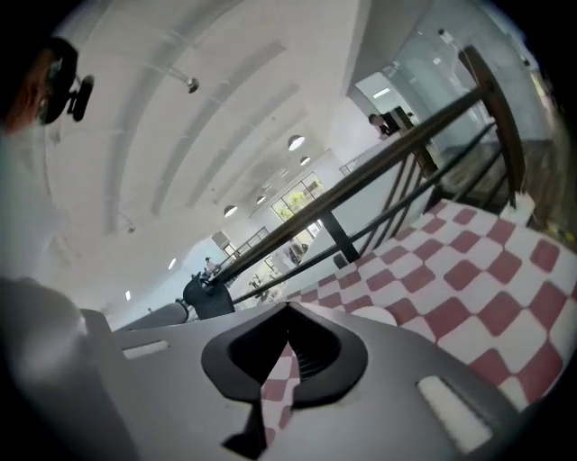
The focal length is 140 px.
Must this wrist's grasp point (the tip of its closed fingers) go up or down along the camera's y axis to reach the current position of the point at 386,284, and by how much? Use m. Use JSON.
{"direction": "down", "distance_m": 0.098}

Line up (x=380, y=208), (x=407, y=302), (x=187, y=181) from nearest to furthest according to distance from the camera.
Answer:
(x=407, y=302)
(x=380, y=208)
(x=187, y=181)

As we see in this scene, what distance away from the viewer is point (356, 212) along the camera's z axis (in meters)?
1.794

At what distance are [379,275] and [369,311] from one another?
0.122 m

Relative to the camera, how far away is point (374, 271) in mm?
401

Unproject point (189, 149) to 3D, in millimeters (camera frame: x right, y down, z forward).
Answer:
(-2305, -1916, 2470)

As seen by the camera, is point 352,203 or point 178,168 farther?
point 178,168

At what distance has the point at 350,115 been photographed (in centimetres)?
234.3

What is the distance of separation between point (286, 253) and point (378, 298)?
6149 millimetres

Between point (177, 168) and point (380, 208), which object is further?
point (177, 168)

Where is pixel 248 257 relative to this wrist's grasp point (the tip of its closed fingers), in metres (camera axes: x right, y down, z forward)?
(-0.203, 0.080, 0.574)

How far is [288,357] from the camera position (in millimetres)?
324

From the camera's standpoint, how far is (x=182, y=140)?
2.181 metres

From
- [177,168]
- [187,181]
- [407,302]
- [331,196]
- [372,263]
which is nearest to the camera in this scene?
[407,302]

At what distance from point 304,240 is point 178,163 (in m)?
5.421

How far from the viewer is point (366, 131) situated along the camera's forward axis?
237.8 centimetres

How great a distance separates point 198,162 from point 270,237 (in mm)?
3842

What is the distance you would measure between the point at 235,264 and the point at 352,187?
686 millimetres

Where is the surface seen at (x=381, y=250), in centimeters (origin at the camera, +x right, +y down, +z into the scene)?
(34.5, 6.9, 45.0)

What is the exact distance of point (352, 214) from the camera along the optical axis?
1.811m

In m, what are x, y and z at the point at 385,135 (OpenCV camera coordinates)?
(1.661, -1.676, 1.775)

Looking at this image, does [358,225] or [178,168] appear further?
[178,168]

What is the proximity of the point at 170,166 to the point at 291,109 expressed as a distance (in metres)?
3.645

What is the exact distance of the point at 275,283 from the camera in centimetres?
72.5

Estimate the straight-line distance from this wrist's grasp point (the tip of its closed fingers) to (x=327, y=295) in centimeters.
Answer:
42.6

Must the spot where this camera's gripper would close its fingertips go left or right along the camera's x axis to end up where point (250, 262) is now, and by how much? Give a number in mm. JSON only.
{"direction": "left", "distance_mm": 196}

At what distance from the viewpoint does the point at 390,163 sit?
430mm
